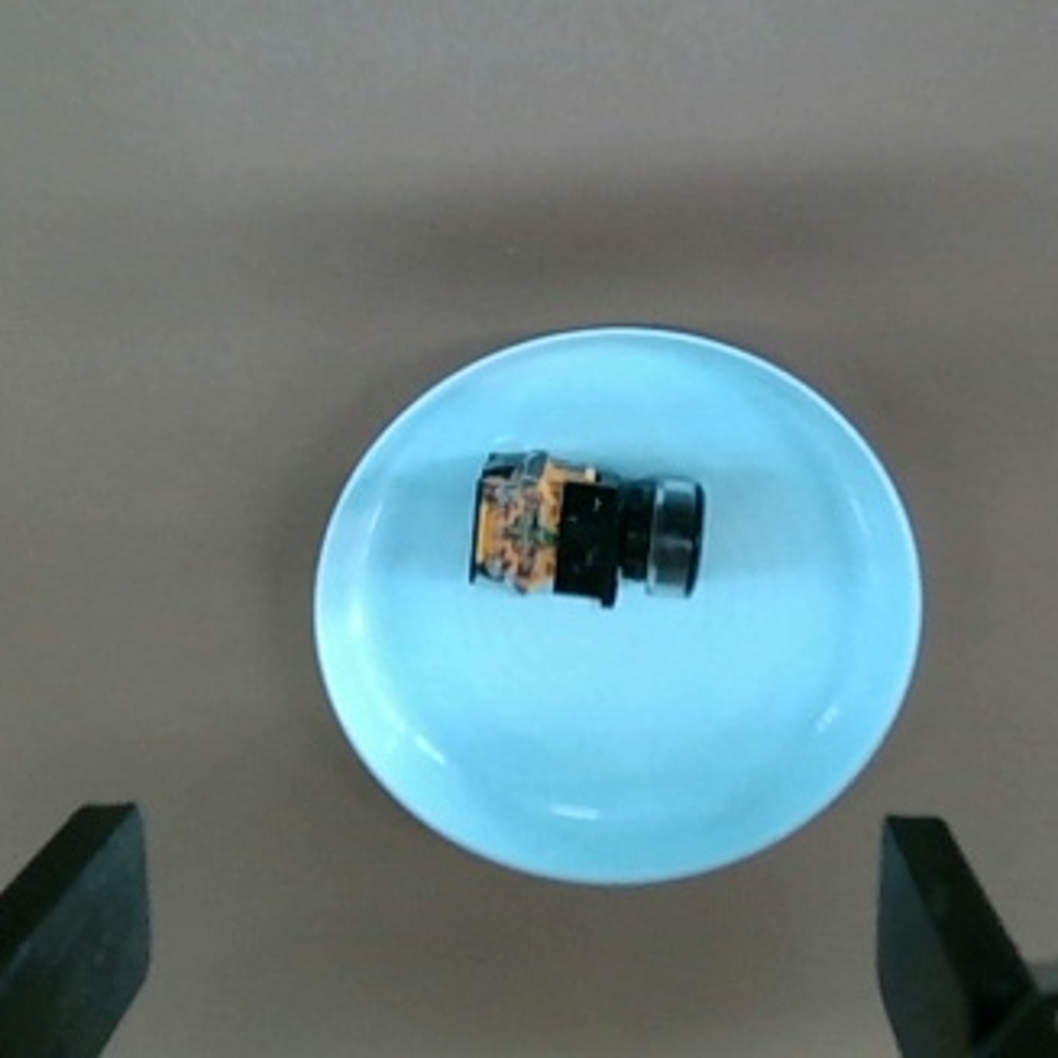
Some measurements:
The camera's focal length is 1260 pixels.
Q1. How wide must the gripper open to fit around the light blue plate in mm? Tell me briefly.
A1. 186 millimeters wide.

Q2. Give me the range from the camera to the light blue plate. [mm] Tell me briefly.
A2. The light blue plate sits about 413 millimeters away.

